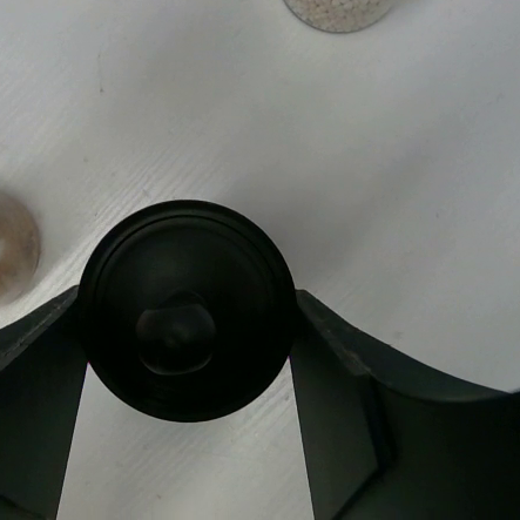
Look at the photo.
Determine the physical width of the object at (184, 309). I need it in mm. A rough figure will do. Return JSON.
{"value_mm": 60}
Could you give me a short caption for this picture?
A dark gripper closes around a round black object above a pale tabletop.
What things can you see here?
A round black object between two dark gripper fingers, a container of small pale beads or grains at the top, and a brownish rounded object at the left, all on a whitish surface.
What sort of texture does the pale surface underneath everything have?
Fine, streaky, wood-like grain
